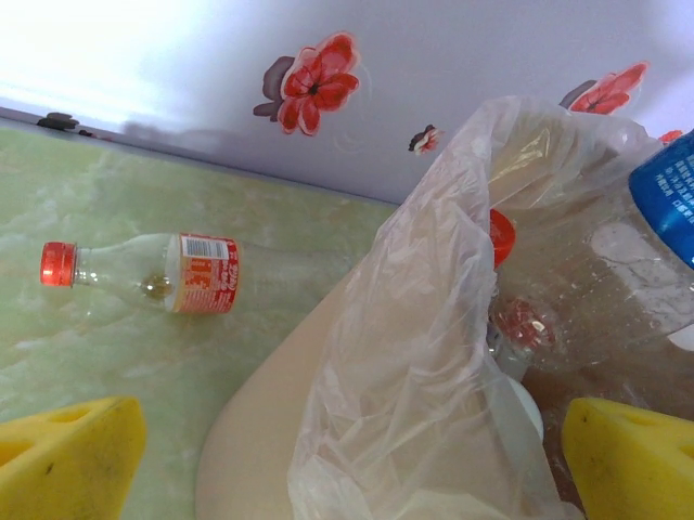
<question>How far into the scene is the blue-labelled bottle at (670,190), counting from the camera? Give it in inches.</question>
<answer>Close to 5.9 inches.</answer>
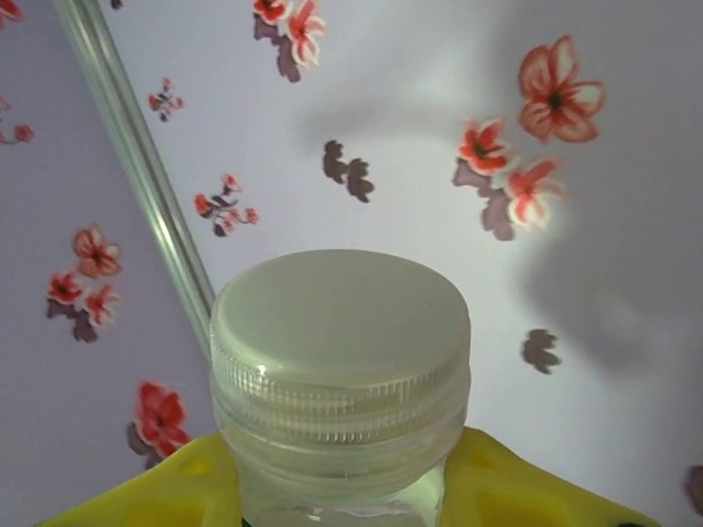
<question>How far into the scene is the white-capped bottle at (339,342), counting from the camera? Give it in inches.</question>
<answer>Close to 3.0 inches.</answer>
